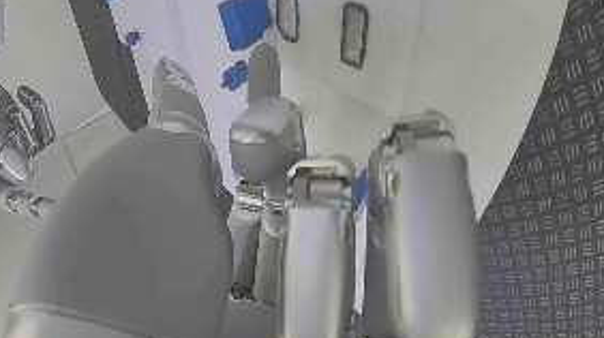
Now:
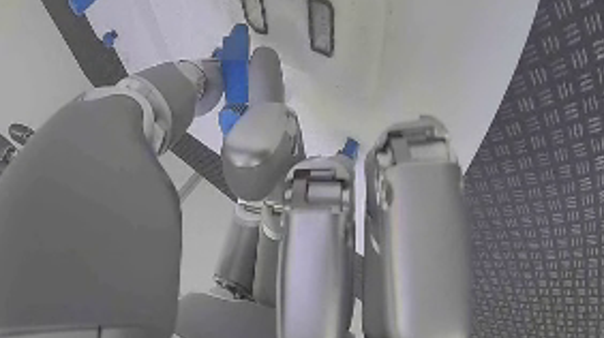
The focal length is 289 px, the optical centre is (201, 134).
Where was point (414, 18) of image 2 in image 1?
[445, 33]
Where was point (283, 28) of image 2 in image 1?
[315, 37]
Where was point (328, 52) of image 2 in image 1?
[358, 64]
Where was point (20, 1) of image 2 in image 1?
out of view
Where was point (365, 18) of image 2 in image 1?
[398, 28]
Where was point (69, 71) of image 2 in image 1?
[81, 80]
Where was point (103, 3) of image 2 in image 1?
out of view
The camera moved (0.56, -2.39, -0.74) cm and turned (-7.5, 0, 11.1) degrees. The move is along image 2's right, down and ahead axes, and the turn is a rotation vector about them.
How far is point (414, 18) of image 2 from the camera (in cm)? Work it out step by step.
Match in image 1: (445, 33)
Lens distortion: too large to triangulate
Depth: about 8.5 cm
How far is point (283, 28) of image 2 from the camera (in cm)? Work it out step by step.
Match in image 1: (315, 37)
Lens distortion: too large to triangulate
Depth: about 13.2 cm
